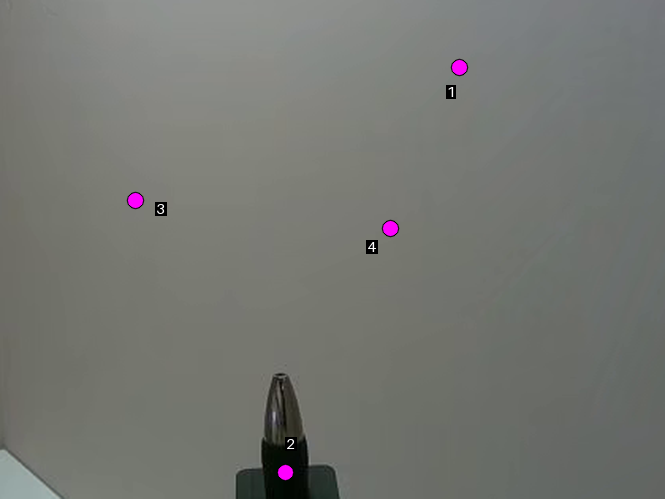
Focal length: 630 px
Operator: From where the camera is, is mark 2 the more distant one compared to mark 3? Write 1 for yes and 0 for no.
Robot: 0
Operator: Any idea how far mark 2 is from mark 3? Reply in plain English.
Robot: Around 47.5 centimeters, point to point.
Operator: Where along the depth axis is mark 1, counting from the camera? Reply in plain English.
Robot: 35.2 centimeters, roughly.
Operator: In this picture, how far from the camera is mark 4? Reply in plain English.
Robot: Somewhere near 39.3 centimeters.
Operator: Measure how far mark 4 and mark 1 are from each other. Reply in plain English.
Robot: It comes to 10.0 centimeters.
